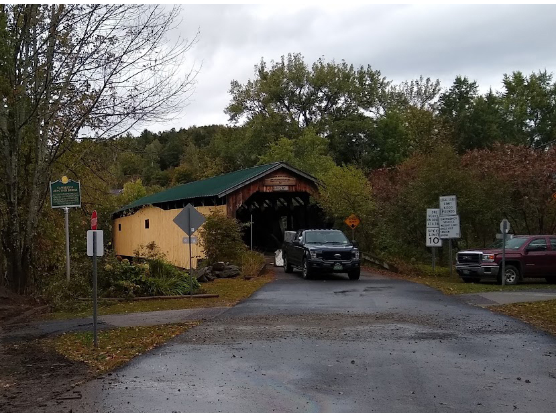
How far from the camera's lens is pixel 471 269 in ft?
69.0

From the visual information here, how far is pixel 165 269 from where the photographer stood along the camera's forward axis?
18842mm

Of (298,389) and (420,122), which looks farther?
(420,122)

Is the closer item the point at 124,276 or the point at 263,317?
the point at 263,317

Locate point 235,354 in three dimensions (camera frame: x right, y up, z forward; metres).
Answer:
(-0.62, -2.12, 8.88)

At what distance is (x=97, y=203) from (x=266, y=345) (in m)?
13.0

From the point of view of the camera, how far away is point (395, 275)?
991 inches

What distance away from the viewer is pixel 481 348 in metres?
9.35

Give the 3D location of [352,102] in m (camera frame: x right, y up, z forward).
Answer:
(7.18, 10.19, 59.29)

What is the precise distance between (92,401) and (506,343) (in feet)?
21.3

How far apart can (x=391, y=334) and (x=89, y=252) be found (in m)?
5.22

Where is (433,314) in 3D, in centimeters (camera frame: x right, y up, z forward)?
(336, -228, 1326)

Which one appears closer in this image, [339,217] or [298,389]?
[298,389]

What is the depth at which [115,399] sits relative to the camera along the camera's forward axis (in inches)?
255

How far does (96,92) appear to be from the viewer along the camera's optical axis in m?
15.7

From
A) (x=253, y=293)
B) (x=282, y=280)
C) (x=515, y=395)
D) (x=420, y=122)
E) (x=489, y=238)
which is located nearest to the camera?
(x=515, y=395)

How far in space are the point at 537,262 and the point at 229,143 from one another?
43390 millimetres

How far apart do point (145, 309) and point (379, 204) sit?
16.3 metres

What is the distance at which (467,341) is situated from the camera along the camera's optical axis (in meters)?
9.95

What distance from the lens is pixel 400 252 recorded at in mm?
28316

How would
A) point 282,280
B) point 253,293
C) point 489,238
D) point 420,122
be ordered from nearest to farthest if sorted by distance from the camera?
point 253,293, point 282,280, point 489,238, point 420,122

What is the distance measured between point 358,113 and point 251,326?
49712 millimetres

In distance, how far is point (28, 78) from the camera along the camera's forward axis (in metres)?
15.8
